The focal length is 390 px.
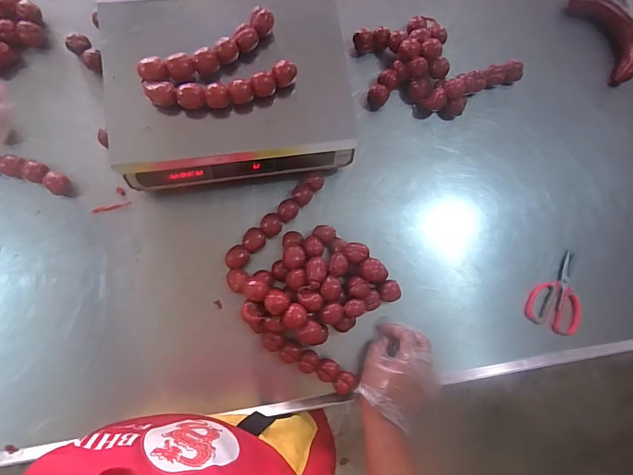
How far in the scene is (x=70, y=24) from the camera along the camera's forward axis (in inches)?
26.19

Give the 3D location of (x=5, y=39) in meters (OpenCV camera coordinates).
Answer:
(-0.497, -0.316, 0.625)

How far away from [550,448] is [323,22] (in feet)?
4.915

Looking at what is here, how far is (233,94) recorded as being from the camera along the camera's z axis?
53.7 centimetres

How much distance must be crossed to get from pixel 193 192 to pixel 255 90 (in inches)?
7.66

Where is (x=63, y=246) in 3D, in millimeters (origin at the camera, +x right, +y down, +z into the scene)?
(-393, 13, 606)

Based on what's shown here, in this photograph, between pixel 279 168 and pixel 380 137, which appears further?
pixel 380 137

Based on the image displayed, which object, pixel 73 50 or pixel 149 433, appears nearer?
pixel 149 433

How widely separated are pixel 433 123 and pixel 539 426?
1226 mm

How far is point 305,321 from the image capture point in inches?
21.93

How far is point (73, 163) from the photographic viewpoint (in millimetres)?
627

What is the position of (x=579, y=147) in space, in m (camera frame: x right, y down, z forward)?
(0.450, -0.154, 0.669)

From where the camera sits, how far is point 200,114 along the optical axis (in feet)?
1.861

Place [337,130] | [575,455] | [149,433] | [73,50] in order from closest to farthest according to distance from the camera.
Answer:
1. [149,433]
2. [337,130]
3. [73,50]
4. [575,455]

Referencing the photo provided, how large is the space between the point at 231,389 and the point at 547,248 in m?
0.578

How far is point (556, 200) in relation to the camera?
2.212ft

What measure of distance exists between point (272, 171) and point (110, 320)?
33.7 centimetres

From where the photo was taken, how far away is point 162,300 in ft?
2.002

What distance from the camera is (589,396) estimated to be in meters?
1.365

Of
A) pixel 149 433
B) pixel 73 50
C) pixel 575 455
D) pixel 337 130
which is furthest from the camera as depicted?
pixel 575 455

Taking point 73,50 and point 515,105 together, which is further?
point 515,105

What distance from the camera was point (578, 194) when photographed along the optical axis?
680 mm

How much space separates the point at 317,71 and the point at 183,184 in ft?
0.873
